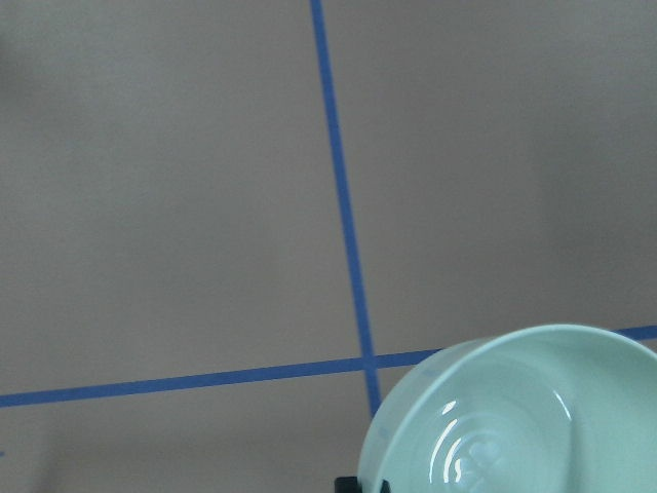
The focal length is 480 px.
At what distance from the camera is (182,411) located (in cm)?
38.6

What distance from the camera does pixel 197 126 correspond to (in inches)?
16.29

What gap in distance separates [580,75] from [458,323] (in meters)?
0.223

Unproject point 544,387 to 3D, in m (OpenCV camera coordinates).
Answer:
(0.094, 0.061, 0.209)

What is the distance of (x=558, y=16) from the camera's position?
0.391 metres

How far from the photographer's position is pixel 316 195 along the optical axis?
0.396 meters

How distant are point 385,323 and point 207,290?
0.148 meters

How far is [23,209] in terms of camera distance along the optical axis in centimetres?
42.2

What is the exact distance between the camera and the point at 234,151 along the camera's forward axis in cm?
40.8

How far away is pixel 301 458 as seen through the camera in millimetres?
372

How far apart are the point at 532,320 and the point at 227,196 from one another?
10.39 inches

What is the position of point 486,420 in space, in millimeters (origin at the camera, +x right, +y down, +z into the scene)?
(70, 76, 212)

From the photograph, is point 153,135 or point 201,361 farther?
point 153,135

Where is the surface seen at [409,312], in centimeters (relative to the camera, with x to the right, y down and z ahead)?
(6.3, 5.0, 37.7)

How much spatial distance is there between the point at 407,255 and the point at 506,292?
81 mm

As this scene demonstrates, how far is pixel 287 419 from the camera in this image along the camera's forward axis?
0.377 m

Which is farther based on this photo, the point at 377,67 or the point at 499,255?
the point at 377,67

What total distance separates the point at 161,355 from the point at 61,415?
0.099m

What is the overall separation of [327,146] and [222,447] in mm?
258

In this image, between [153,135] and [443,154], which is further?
[153,135]

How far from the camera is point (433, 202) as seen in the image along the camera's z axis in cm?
38.5
